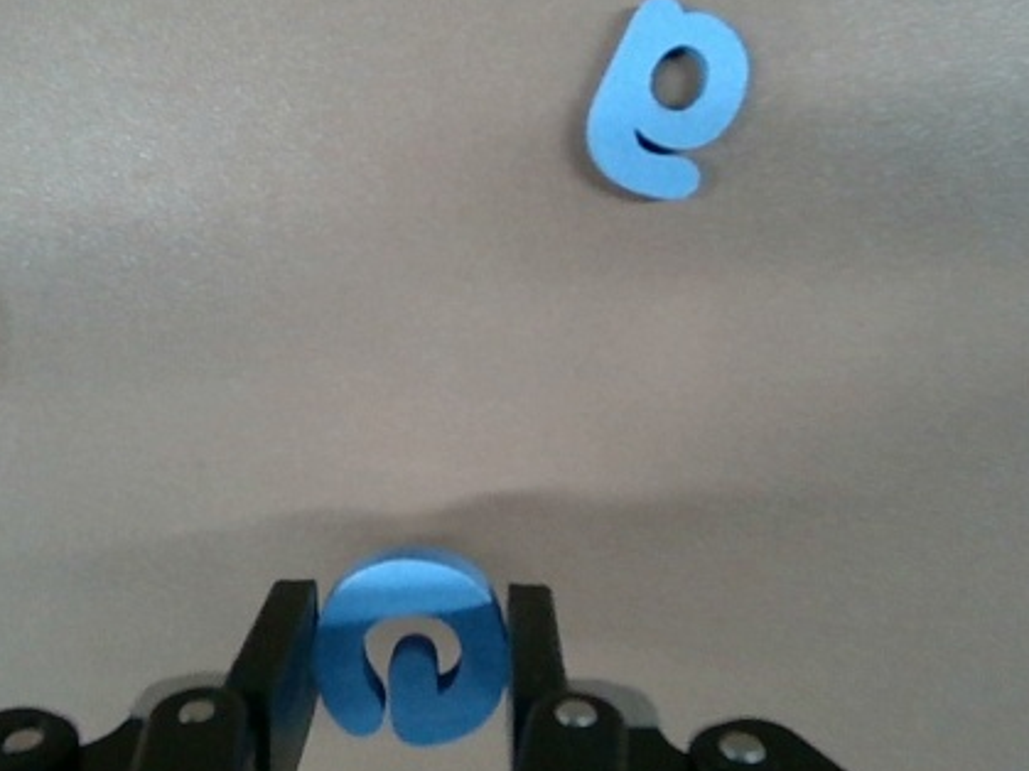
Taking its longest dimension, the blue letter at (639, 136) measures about 1.3 inches.
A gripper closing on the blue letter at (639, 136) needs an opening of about 0.9 inches.
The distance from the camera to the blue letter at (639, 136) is 6.8 inches.
